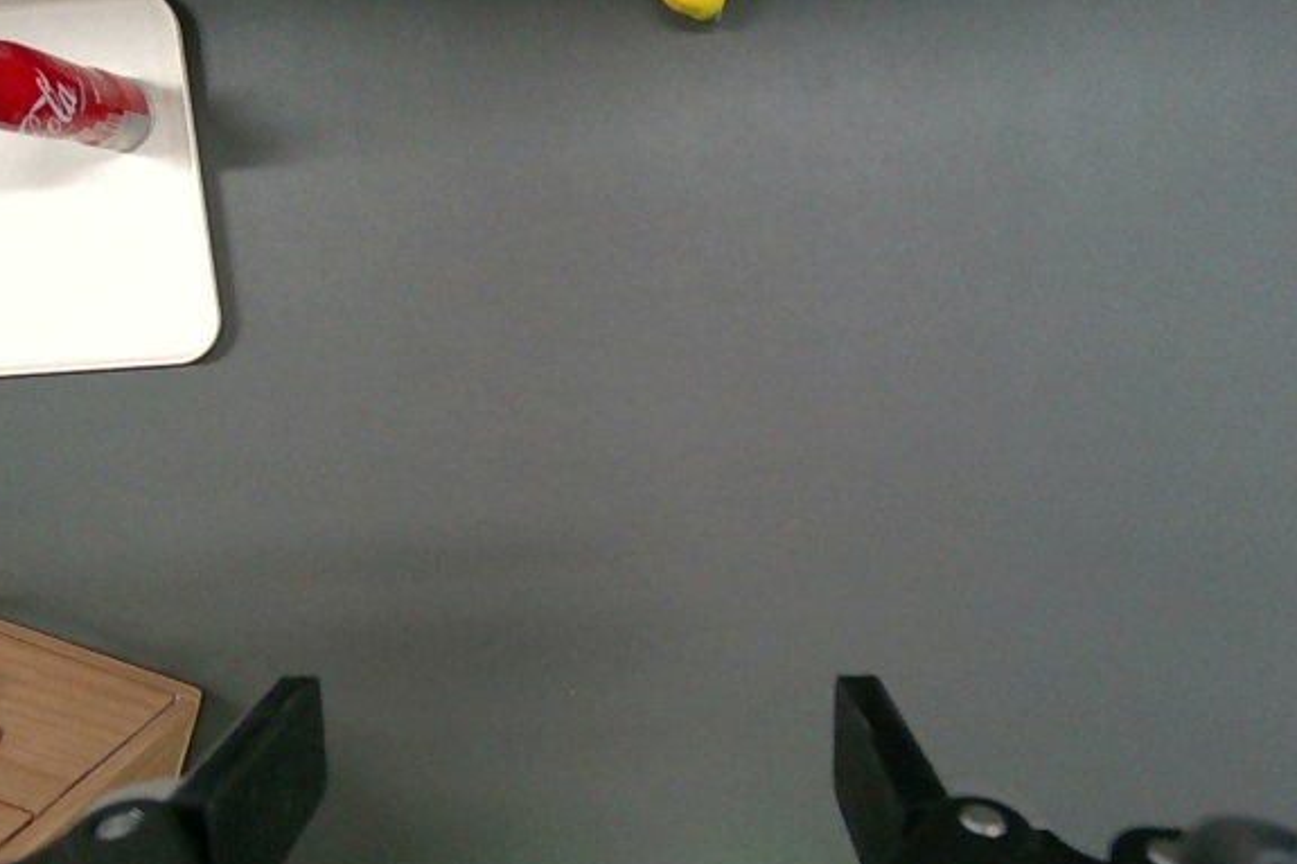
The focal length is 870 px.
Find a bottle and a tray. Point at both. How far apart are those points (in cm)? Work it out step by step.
Bottle: at (41, 95), depth ≈ 50.8 cm
Tray: at (28, 280), depth ≈ 63.6 cm
Gap across the image ≈ 13.4 cm
Depth gap = 63.6 - 50.8 = 12.8 cm
Total distance = sqrt(gap across the image^2 + depth gap^2) = sqrt(13.4^2 + 12.8^2) = 18.5 cm
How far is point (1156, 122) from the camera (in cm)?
60.2
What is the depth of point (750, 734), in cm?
67.8
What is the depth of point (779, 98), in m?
0.606
